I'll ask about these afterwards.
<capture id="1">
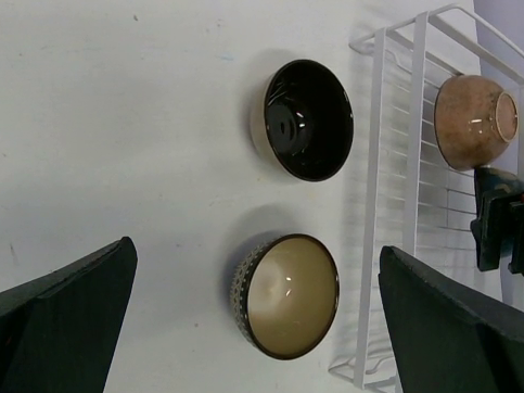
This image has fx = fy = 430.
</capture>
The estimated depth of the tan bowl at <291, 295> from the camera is 0.429 m.
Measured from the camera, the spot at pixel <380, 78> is 0.468 m away.
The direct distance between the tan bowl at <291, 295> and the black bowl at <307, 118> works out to 0.182 m.
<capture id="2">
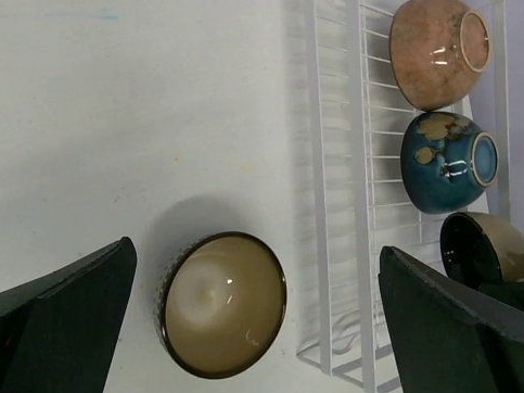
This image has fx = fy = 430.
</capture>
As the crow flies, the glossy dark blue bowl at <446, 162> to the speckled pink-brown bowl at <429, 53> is 0.115 m.
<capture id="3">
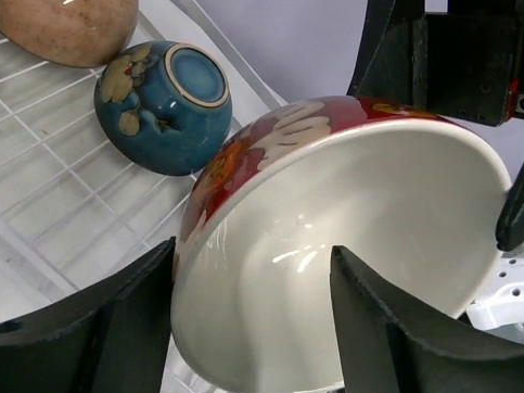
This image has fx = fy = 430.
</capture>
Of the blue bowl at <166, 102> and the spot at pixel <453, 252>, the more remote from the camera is the blue bowl at <166, 102>.
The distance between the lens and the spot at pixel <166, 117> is 0.335 m.
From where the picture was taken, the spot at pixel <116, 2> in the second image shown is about 0.333 m away.
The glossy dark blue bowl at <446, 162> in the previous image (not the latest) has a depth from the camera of 0.442 m.
